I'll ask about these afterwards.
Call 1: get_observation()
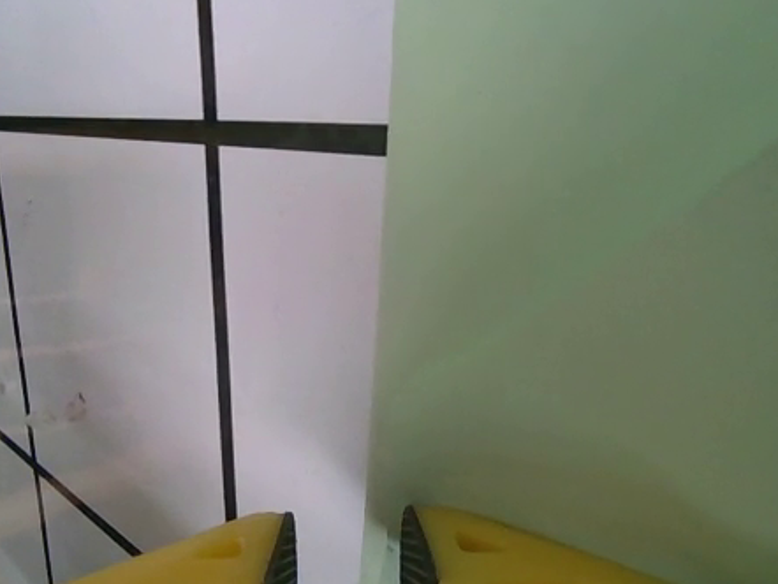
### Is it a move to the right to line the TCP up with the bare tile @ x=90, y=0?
No

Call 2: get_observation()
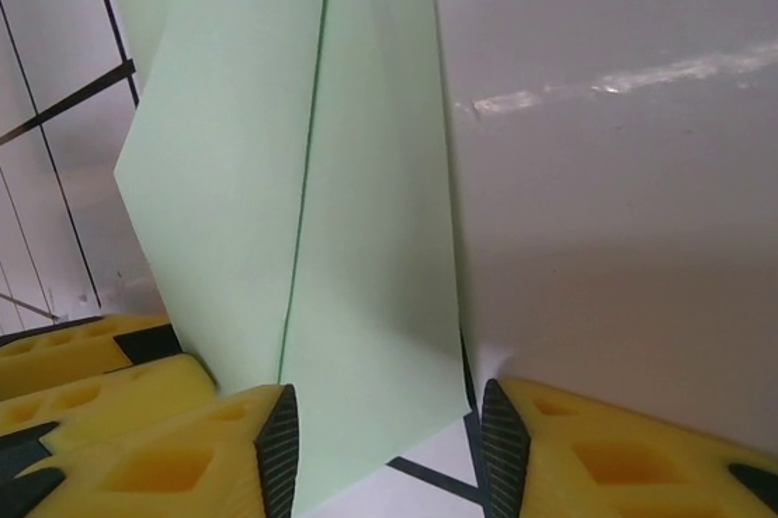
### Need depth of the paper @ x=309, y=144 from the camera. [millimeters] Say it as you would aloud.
One hundred eight millimetres

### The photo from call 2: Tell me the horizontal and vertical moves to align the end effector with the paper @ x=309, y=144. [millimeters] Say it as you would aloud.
Left: sixteen millimetres, then up: thirty-five millimetres

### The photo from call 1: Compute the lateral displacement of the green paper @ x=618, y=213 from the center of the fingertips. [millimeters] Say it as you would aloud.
Right: twenty-five millimetres

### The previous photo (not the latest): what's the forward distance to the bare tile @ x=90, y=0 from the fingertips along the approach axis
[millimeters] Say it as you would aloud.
Seventy-six millimetres

